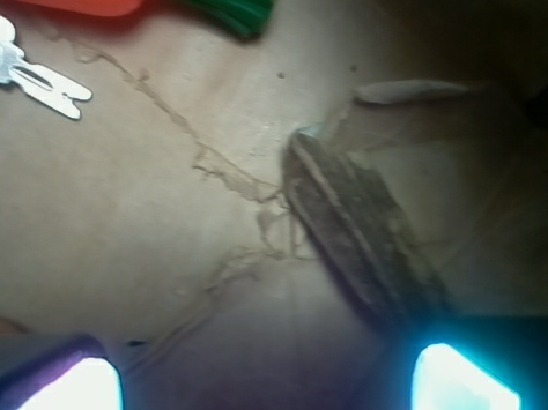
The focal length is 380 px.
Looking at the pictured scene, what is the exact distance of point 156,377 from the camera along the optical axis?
10.4 centimetres

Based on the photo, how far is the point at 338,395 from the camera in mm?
109

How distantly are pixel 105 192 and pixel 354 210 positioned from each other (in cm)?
7.0

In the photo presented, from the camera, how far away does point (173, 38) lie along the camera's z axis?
10.7cm

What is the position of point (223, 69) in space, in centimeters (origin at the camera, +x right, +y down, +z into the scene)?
(-1.4, -3.8, 10.9)

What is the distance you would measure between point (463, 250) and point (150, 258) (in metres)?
0.09

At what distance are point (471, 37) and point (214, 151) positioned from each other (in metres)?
0.08

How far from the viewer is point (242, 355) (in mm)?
107

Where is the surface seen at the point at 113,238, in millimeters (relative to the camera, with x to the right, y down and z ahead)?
(-45, 9, 105)

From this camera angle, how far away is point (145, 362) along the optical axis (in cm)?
10.4

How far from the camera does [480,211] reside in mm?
110

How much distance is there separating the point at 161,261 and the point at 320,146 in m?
0.06

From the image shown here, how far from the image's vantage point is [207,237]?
0.11 metres

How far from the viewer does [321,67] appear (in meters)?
0.11

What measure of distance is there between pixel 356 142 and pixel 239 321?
61 millimetres

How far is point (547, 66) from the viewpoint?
0.356ft

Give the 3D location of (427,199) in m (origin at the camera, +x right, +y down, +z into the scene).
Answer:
(0.044, -0.002, 0.110)

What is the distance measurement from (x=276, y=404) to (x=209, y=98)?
0.09 m
